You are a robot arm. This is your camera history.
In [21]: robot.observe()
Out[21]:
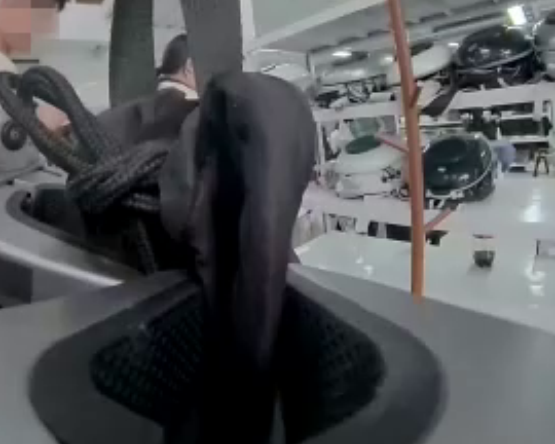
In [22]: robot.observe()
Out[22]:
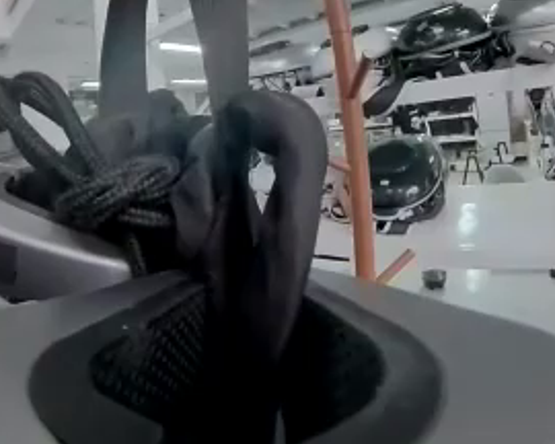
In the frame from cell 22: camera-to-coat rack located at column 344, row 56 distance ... 40.6 cm.
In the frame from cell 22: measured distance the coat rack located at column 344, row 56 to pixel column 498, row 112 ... 629.7 cm.
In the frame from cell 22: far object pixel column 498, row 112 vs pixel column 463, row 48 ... Pixel column 498, row 112.
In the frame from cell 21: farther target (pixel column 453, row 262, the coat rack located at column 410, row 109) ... Pixel column 453, row 262.
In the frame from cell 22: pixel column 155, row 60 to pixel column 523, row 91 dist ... 143.4 cm.
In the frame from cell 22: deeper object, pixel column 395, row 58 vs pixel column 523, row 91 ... Pixel column 395, row 58.
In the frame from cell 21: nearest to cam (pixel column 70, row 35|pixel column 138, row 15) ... Pixel column 138, row 15.
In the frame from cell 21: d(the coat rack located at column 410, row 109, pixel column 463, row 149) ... 69.1 cm.
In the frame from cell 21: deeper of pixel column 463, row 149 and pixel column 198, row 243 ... Pixel column 463, row 149.
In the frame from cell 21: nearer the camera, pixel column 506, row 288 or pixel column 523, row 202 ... Pixel column 523, row 202.
